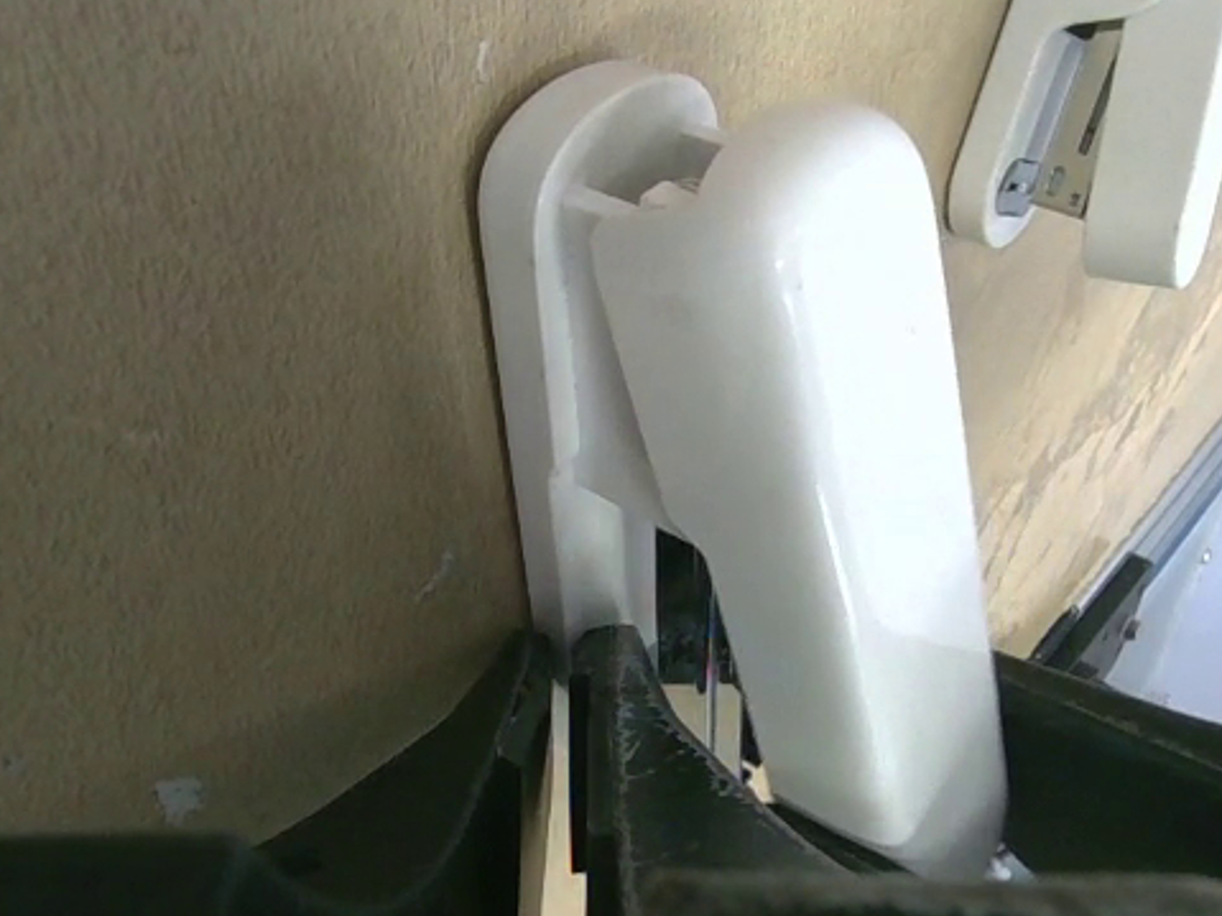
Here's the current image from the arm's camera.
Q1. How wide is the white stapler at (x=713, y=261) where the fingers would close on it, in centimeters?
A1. About 5.2 centimeters, judging by the image.

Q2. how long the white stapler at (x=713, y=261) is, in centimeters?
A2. 7.9 centimeters end to end.

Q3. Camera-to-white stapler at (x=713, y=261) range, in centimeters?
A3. It's 9.1 centimeters away.

